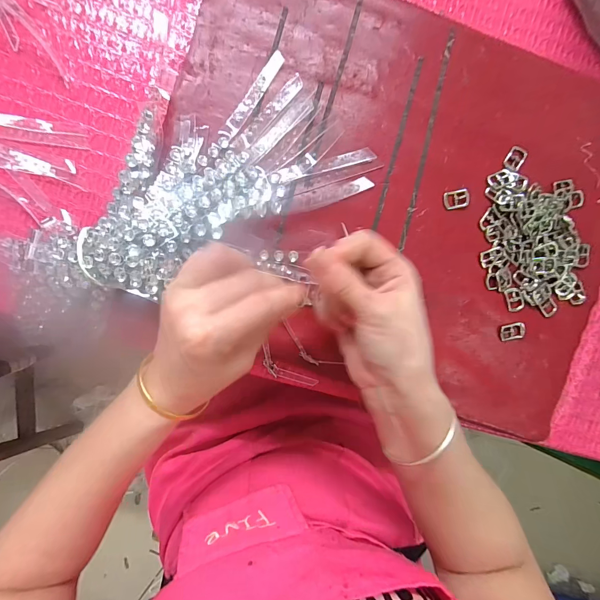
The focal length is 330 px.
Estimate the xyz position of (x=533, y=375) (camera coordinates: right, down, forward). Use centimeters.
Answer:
(20.8, 7.0, 31.2)

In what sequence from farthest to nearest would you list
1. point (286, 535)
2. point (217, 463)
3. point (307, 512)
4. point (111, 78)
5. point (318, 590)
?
point (217, 463)
point (307, 512)
point (111, 78)
point (286, 535)
point (318, 590)

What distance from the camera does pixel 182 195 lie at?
0.239 metres

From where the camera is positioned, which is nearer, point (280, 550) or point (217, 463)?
point (280, 550)

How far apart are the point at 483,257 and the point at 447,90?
0.463 feet

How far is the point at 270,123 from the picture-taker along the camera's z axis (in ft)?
0.912

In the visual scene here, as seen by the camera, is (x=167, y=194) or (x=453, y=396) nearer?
(x=167, y=194)

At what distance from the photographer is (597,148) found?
0.315 metres

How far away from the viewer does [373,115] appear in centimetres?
29.0

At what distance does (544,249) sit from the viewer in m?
0.301

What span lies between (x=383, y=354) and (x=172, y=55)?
11.62 inches

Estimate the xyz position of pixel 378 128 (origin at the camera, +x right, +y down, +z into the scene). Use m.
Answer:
(0.062, -0.139, 0.290)

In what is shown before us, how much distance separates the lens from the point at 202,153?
262 mm

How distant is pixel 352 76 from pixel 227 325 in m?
0.237

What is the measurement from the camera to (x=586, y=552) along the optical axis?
123.3 cm

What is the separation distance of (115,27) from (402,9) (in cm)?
23.6

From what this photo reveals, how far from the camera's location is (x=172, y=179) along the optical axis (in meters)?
0.242

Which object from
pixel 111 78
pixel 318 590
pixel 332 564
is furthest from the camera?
pixel 111 78

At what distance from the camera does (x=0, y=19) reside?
265 mm

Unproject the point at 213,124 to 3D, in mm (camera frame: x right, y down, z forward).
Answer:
(-71, -138, 272)

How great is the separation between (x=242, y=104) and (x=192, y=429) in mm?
354

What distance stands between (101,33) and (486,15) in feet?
1.091

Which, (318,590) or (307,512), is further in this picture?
(307,512)
